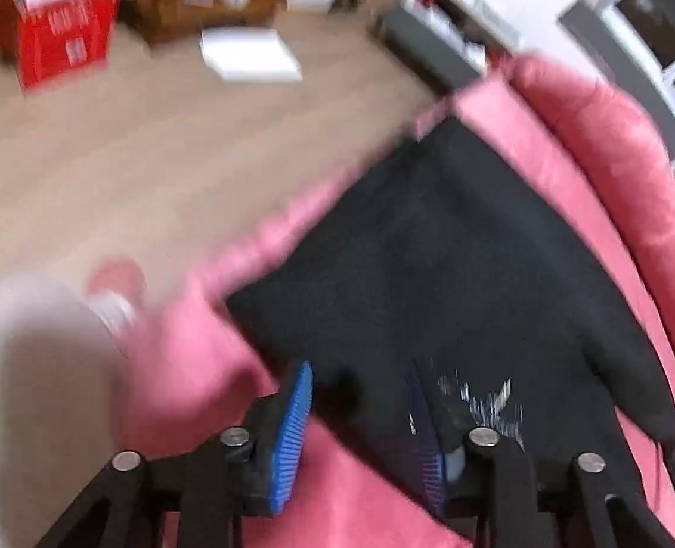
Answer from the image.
Find a silver embroidered motif and give the pixel. If it isn't there, say "missing".
(486, 401)
How far is the spot at pixel (284, 43) from where the picture was taken, in inches?
It's about 44.9 inches away.
Given the spot at pixel (377, 412) and the spot at pixel (172, 69), return the one farther from the camera.
The spot at pixel (172, 69) is further.
From where this photo was taken, how far away is the white sheet, in inches? If it isn't there, say "missing".
Close to 40.1 inches.
